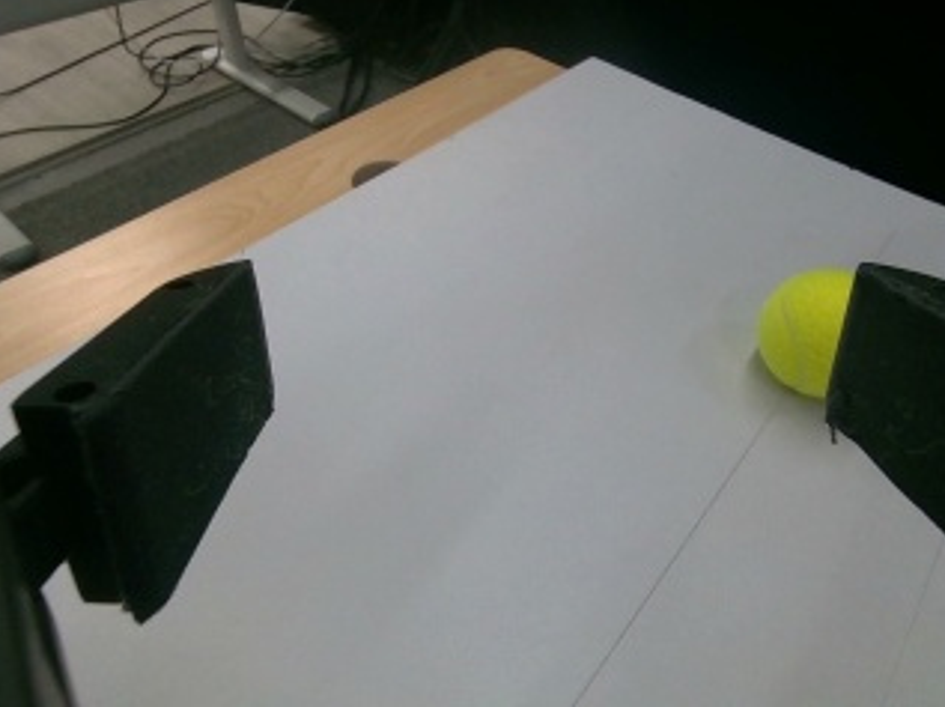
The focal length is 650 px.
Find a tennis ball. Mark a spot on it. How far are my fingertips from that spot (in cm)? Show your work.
Where the fingertips would meet: pixel (537, 321), depth ≈ 10.8 cm
Tennis ball: pixel (806, 305), depth ≈ 31.5 cm
Forward = object depth - fingertip depth = 31.5 - 10.8 = 20.7 cm
Right of the fingertips ≈ 14.0 cm
Down from the fingertips ≈ -1.7 cm
Distance = √(forward² + right² + down²) = √(20.7² + 14.0² + (-1.7)²) = 25.0 cm
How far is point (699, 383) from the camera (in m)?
0.350
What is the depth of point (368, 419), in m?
0.317
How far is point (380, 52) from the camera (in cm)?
189.9
